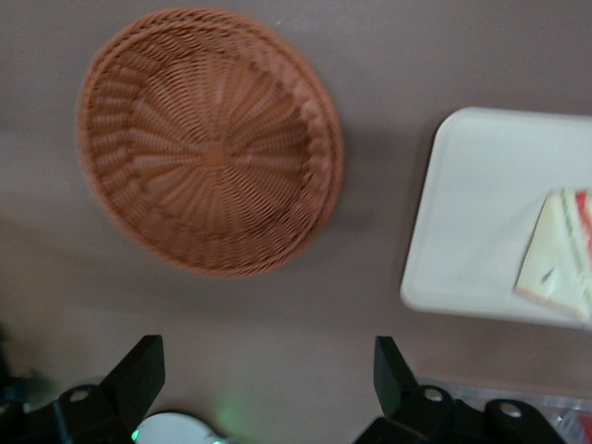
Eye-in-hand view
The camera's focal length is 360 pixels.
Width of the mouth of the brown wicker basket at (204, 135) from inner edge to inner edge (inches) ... 10.8
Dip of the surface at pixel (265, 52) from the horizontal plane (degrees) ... 61
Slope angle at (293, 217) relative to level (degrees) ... 54
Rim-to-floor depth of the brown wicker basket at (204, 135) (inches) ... 1.8
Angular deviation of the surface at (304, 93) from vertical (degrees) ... 32
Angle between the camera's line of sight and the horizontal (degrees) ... 66
